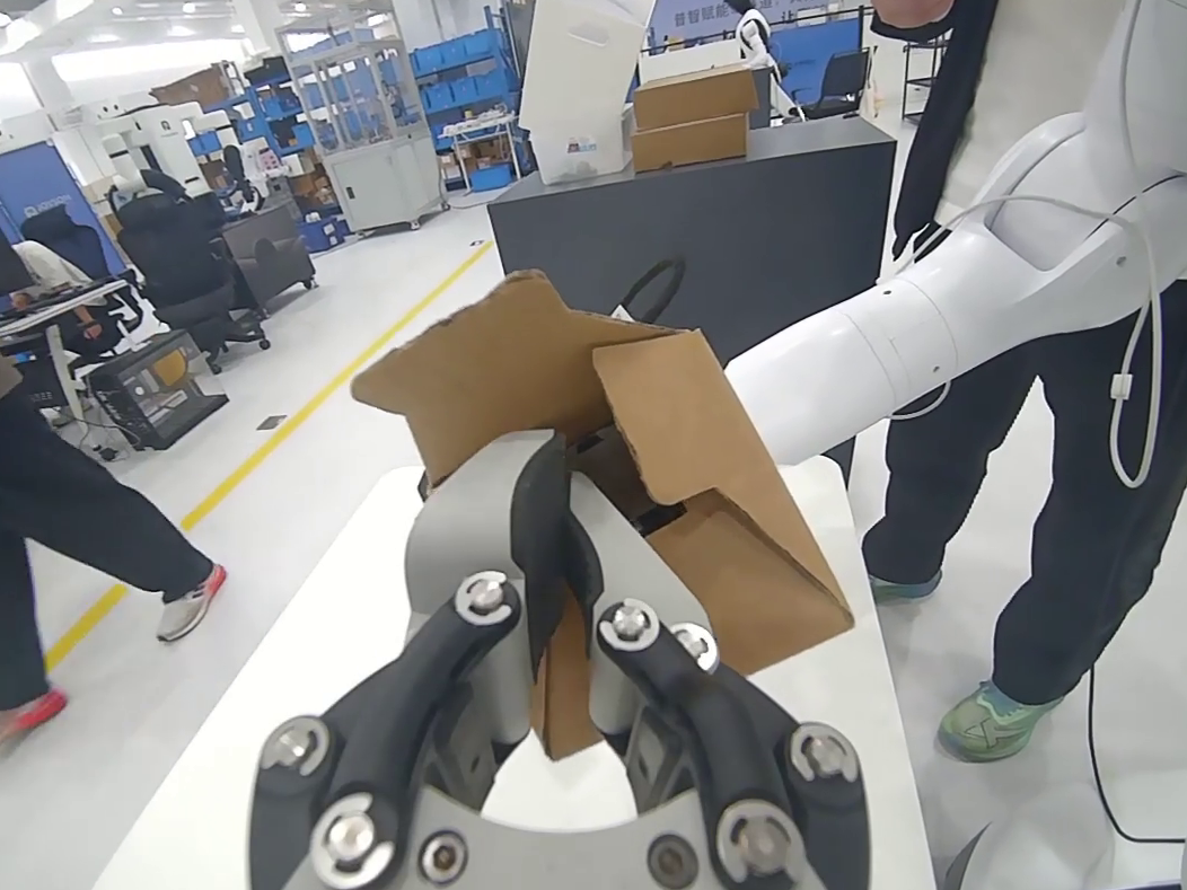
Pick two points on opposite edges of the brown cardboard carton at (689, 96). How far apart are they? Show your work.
Real size ≈ 20.9 cm
Edges: (634, 106), (755, 86)
Apparent size = √((755 - 634)² + (106 - 86)²) = 123 px
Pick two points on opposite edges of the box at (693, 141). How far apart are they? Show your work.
Real size ≈ 20.9 cm
Edges: (632, 151), (748, 133)
Apparent size = √((748 - 632)² + (151 - 133)²) = 117 px
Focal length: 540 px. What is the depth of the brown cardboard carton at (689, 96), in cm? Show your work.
Depth = focal length · real size / apparent size = 540 · 20.9 / 123 = 91.8 cm
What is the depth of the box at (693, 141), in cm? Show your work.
Depth = focal length · real size / apparent size = 540 · 20.9 / 117 = 96.5 cm
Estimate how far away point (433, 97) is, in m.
5.71
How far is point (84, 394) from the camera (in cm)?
258.8
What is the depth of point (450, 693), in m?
0.08
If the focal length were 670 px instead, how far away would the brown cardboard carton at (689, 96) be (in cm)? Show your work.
Depth = focal length · real size / apparent size = 670 · 20.9 / 123 = 113.8 cm
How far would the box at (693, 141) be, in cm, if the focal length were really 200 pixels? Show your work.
Depth = focal length · real size / apparent size = 200 · 20.9 / 117 = 35.7 cm
